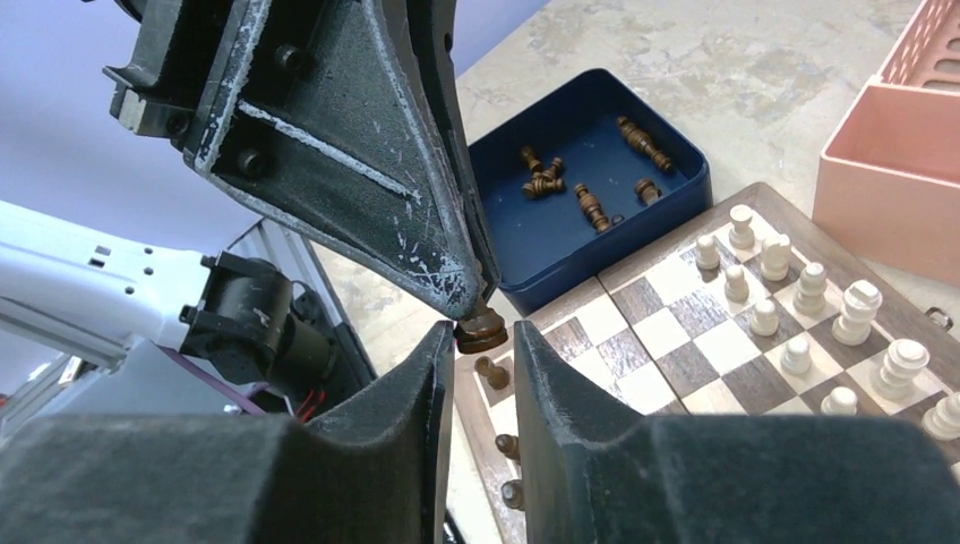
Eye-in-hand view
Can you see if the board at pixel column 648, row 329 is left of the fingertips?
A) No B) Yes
A)
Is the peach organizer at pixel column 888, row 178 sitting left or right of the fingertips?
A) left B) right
B)
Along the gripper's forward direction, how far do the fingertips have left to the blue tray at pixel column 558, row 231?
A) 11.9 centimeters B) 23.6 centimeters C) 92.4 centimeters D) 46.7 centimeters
B)
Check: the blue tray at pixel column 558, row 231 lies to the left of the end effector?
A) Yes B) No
B)
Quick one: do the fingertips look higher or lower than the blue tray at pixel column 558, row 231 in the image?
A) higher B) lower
B)
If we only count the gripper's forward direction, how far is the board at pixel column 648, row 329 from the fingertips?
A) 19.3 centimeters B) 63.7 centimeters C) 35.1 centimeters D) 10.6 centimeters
D)
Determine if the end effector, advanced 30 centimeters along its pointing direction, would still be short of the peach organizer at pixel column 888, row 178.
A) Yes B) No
B)
